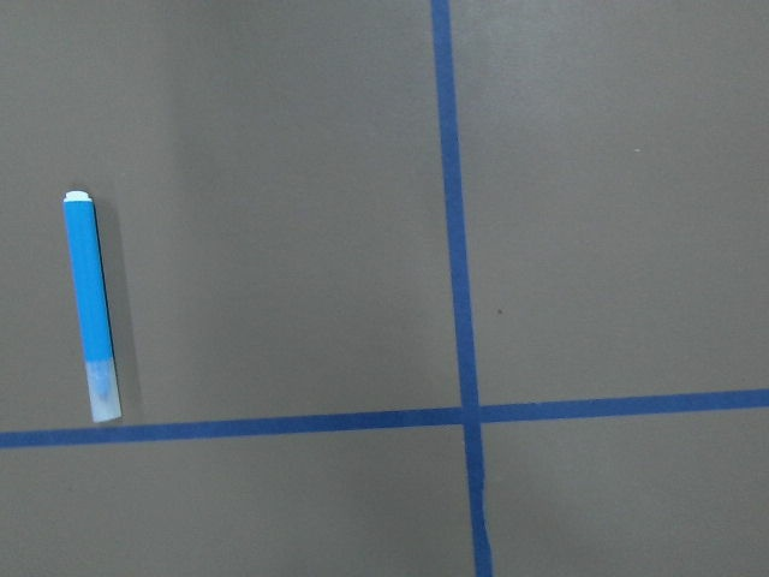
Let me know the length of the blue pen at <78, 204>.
137 mm
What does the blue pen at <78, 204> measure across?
17 mm
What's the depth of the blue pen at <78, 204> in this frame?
321 mm
